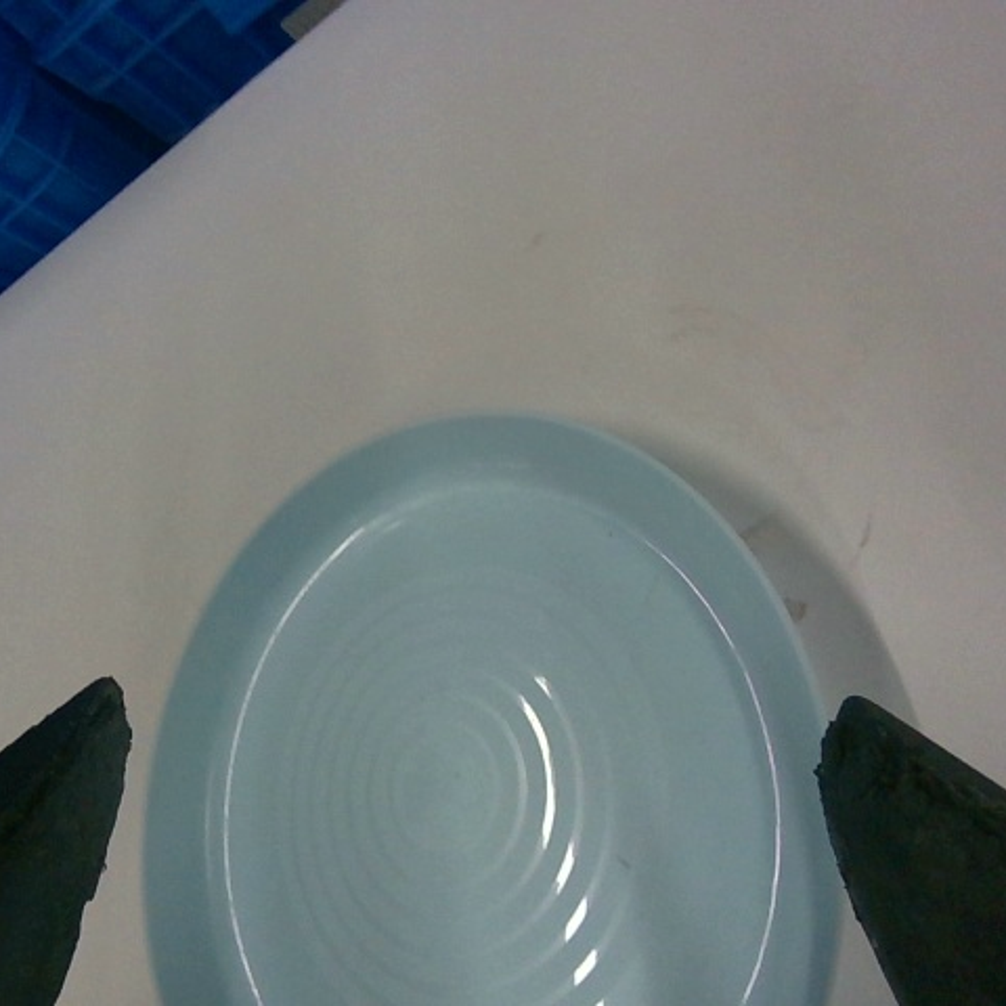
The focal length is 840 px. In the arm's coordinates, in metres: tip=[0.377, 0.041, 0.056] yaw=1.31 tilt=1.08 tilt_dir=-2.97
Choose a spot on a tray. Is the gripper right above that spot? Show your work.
Tray: at (489, 734)
Going straight down, the gripper lands at: (726, 784)
Error right in the image ≈ -0.055 m
Error up in the image ≈ 0.014 m
Image right, in the arm's axes = (cos(yaw), sin(yaw)) = (cos(1.31), sin(1.31)) = (0.258, 0.966)
Image up, in the arm's axes = (-sin(yaw), cos(yaw)) = (-0.966, 0.258)
Move = error right · image right + error up · image up = -0.055 · (0.258, 0.966) + 0.014 · (-0.966, 0.258) = (-0.028, -0.050) m
Target = tip + move = (0.377, 0.041) + (-0.028, -0.050) = (0.349, -0.009) m
Length of the move = √((-0.028)² + (-0.050)²) = 0.057 m
Lined up (within 0.02 m)? 0.057 ≥ 0.02, so no
